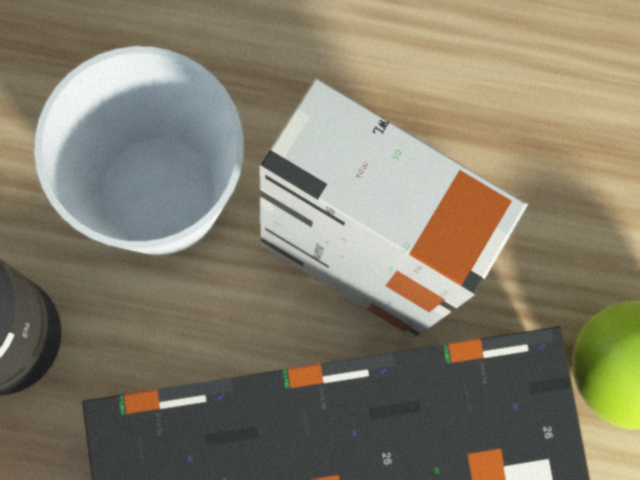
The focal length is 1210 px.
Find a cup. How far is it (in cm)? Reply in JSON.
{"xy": [139, 149], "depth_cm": 60.9}
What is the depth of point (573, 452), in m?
0.534
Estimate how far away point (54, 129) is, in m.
0.524
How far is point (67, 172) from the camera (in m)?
0.545
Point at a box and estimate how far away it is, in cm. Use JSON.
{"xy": [379, 212], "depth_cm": 43.3}
